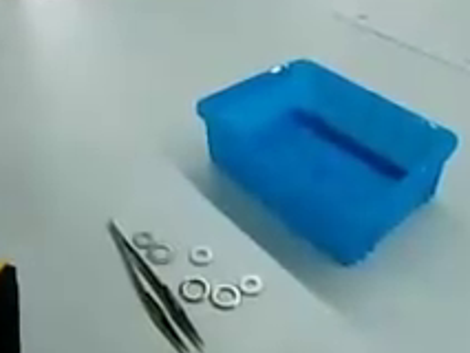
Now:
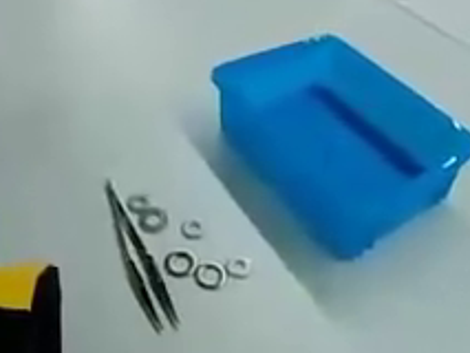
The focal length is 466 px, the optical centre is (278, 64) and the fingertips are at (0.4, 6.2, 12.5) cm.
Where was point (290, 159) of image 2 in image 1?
[285, 177]
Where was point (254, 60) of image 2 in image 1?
[236, 90]
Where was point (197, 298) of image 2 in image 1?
[216, 320]
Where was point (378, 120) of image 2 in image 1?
[360, 132]
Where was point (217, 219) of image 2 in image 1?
[222, 244]
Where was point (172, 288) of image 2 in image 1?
[191, 313]
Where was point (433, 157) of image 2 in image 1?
[416, 159]
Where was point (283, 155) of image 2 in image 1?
[276, 176]
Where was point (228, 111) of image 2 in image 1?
[216, 141]
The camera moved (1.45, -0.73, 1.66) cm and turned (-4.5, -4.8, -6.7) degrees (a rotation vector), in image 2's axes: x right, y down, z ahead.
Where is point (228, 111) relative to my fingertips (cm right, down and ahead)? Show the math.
Same point in image 1: (216, 141)
Lens distortion: small
Without the rotation = (216, 141) rotated by (4.5, 4.8, 6.7) degrees = (249, 98)
Parallax in x = 249 - 228 = 21 px
Pixels from centre = 249 - 278 = -29 px
Depth = (focal length * move right - pixels from centre * move ahead) / parallax = (466 * 1.45 - (-29) * 1.66) / 21 = (675.7 - (-48.14)) / 21 = 723.84 / 21 = 34.5 cm
Right of the camera = (x - centre x) * depth / focal length = (228 - 278) * 34.5 / 466 = -3.7 cm
Down from the camera = (y - centre y) * depth / focal length = (111 - 64) * 34.5 / 466 = 3.5 cm
Offset = (right, down, depth) - fingertips = (-3.7, 3.5, 34.5) - (0.4, 6.2, 12.5) = (-4.1, -2.7, 22.0) cm
If I closed now, would that point be between the fingertips? no
